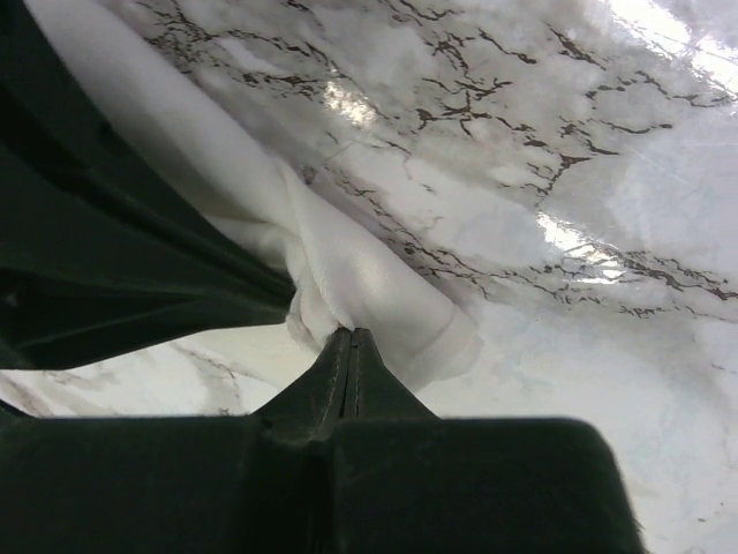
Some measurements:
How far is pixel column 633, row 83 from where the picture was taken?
11.1 cm
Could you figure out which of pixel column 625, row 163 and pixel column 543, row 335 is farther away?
pixel column 543, row 335
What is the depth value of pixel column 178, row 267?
12.1 cm
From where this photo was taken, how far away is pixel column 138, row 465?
3.2 cm
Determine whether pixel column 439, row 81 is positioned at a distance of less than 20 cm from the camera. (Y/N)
Y
